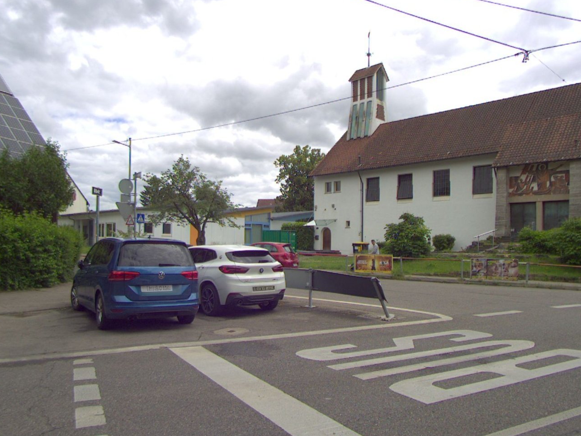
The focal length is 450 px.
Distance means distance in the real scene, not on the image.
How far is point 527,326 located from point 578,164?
2758 centimetres

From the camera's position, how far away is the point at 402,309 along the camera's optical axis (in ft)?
33.2

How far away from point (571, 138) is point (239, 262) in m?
31.1

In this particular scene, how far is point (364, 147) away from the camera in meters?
46.4

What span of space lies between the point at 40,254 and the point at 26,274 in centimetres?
77

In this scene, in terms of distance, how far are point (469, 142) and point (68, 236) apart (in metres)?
33.1

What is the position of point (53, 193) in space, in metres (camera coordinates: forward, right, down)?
(14.78, -8.26, -0.83)

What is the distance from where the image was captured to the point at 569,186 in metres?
31.4

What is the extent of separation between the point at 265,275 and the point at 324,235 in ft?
124

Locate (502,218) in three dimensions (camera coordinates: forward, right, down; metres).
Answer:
(33.78, 15.09, 0.07)

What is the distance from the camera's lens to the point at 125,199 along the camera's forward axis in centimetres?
1744

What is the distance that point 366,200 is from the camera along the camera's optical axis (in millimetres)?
43943

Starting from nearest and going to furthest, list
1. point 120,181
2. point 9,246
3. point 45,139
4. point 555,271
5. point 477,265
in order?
point 9,246, point 45,139, point 120,181, point 477,265, point 555,271

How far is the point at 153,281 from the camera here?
24.5ft

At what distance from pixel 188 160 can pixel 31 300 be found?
24215mm

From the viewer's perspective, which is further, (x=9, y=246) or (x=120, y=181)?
(x=120, y=181)

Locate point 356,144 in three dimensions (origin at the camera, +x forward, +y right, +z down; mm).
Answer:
(47667, 6699, -7304)

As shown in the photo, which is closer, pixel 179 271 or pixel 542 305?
pixel 179 271

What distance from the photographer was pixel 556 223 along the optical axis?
28049 millimetres

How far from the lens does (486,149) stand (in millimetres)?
36194

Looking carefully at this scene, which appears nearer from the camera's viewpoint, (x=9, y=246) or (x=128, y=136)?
(x=9, y=246)

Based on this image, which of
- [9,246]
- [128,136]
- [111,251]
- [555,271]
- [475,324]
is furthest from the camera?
[128,136]

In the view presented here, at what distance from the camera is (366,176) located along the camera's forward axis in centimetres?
4424
